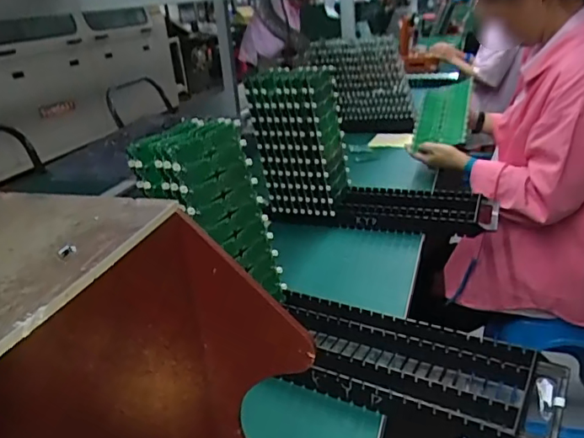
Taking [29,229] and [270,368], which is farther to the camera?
[270,368]

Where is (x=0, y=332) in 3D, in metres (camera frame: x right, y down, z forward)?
(-0.129, 0.050, 0.233)

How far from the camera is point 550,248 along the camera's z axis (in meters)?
1.098

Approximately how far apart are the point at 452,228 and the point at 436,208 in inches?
2.05

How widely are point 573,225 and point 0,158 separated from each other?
1730 mm

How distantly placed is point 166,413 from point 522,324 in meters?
0.986

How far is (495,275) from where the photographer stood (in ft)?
3.741

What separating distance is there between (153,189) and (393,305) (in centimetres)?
57.8

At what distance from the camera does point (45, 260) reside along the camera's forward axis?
0.291 meters

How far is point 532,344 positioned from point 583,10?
0.731m

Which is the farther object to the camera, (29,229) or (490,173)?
(490,173)

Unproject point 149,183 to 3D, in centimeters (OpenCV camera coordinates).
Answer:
(-16.5, -4.2, 61.1)

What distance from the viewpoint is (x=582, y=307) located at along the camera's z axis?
1.111 meters

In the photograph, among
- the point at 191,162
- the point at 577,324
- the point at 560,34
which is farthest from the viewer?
the point at 577,324

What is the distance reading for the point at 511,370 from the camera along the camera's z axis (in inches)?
22.51

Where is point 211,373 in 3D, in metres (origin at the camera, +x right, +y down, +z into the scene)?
(-0.061, 0.117, 0.399)

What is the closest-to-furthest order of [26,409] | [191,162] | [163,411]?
1. [163,411]
2. [26,409]
3. [191,162]

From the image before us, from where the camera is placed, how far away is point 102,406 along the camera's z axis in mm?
460

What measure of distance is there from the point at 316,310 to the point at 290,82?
1.424 feet

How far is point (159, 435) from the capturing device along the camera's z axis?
450 mm

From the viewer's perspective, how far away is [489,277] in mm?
1147

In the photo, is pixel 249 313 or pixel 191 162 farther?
pixel 191 162

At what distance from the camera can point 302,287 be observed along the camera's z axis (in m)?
1.043
